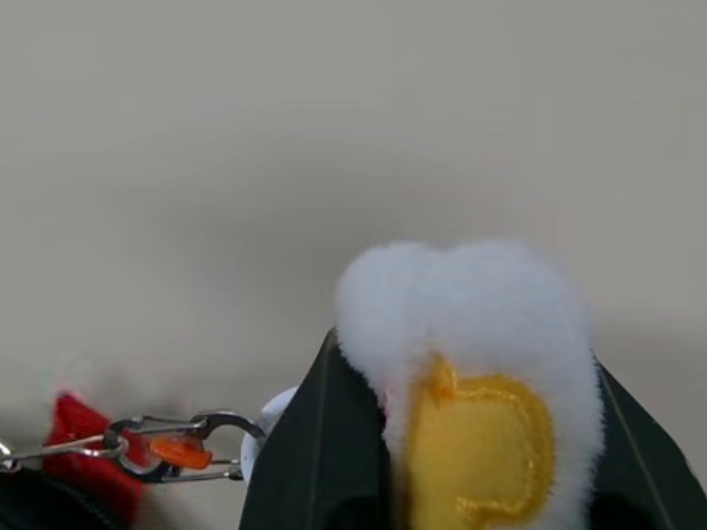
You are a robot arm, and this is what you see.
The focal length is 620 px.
Measured from the camera, the closer of the spot at x=146, y=367 and the spot at x=515, y=272 is the spot at x=515, y=272.
From the viewpoint of this photo, the small metal clip at x=117, y=429 is 14.9 centimetres away.
The spot at x=569, y=362 appears at a camera distance of 6.6 centimetres.
The estimated distance from the small metal clip at x=117, y=429 to the spot at x=345, y=415 is 10.1 centimetres.
Of the two, the spot at x=86, y=468 and the spot at x=345, y=415, the one nearest the camera is the spot at x=345, y=415.
Straight-line distance, the spot at x=86, y=468 to the spot at x=146, y=367: 2.8 centimetres.
